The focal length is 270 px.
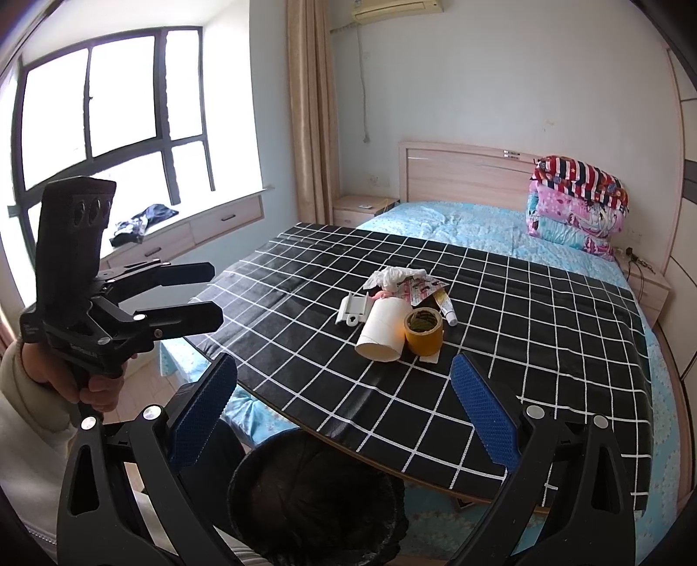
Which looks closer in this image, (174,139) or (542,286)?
(542,286)

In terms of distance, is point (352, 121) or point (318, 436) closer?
point (318, 436)

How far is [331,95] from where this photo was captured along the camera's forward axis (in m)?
1.78

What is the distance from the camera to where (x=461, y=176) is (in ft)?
5.75

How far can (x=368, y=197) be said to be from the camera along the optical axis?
2.23 m

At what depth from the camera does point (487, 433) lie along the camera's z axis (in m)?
0.07

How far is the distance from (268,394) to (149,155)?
2.17 metres

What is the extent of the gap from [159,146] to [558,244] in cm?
284.2

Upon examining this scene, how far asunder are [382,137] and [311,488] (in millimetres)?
2281

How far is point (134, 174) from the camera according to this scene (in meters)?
1.42

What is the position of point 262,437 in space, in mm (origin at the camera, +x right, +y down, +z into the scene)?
(-185, 333, 494)

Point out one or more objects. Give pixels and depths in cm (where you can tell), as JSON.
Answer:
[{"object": "tube", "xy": [381, 331], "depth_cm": 31.9}, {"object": "window bench", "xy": [174, 235]}]

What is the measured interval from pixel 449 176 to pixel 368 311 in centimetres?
182.5

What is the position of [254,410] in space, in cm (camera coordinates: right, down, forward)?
(-22.1, 29.9, 55.9)

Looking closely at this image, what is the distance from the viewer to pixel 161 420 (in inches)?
2.39

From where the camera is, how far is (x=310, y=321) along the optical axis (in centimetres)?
39.6

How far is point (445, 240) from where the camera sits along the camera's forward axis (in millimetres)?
1255

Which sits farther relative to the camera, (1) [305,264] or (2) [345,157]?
(2) [345,157]
